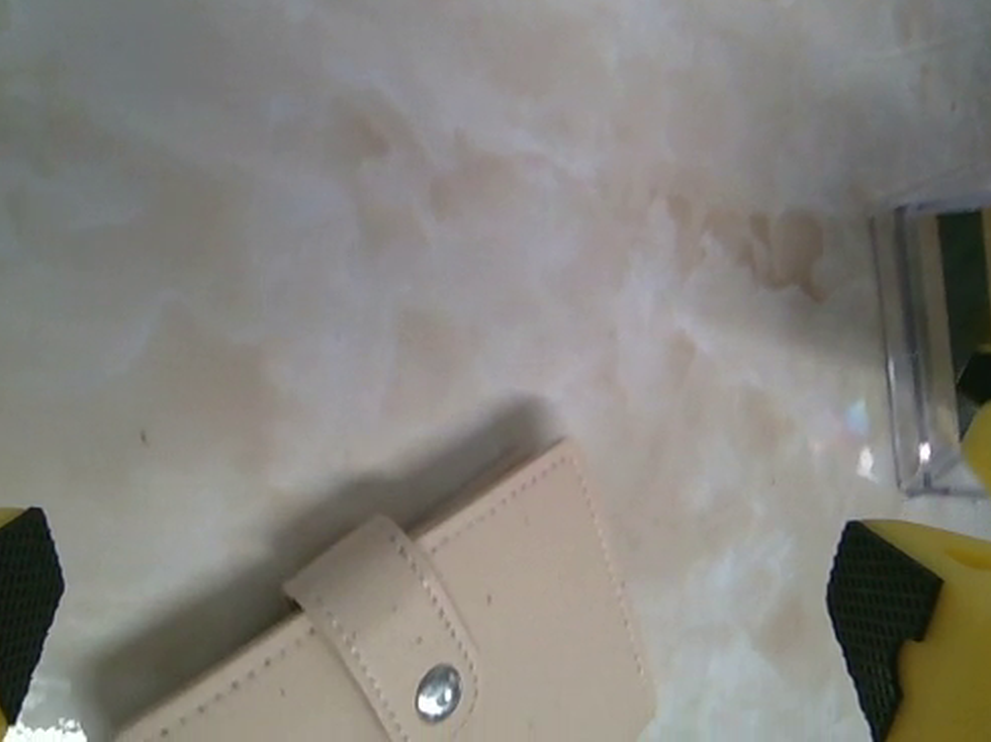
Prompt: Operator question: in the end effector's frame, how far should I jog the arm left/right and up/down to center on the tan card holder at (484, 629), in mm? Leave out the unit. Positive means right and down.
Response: [8, 59]

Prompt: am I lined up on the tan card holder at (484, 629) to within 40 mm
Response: no

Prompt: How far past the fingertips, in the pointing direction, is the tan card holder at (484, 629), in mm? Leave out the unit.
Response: 37

